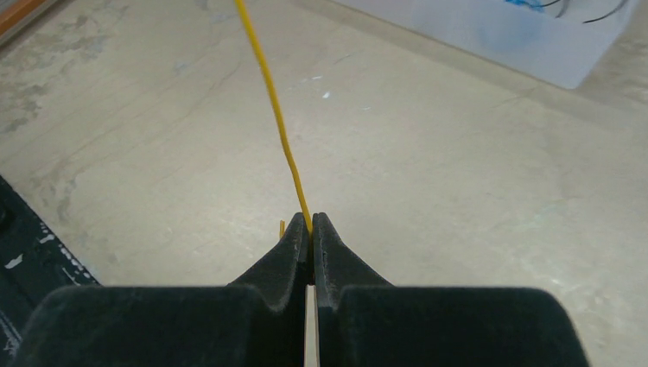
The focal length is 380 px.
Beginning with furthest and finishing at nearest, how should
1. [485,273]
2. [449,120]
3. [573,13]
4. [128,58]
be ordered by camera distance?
1. [128,58]
2. [573,13]
3. [449,120]
4. [485,273]

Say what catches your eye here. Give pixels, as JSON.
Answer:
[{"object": "cable", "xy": [267, 79]}]

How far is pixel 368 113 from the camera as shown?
0.311 m

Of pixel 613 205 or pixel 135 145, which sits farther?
pixel 135 145

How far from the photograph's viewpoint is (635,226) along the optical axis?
0.250 m

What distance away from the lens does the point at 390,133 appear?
30.1 cm

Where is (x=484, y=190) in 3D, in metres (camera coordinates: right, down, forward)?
(0.115, 0.005, 0.272)

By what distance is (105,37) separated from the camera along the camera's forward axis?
0.390m

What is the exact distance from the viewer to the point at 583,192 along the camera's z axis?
0.865 feet

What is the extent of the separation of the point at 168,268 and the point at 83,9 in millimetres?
337

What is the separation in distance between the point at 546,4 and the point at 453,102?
12.3 cm

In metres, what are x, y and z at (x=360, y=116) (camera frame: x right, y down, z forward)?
(0.030, -0.056, 0.312)

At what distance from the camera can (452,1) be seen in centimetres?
29.2

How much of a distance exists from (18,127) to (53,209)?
11.1 cm

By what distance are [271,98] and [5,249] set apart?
0.818ft

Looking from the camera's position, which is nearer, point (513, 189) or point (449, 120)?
point (513, 189)

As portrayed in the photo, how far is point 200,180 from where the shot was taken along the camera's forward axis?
0.997 ft

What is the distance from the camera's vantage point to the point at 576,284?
0.787 feet
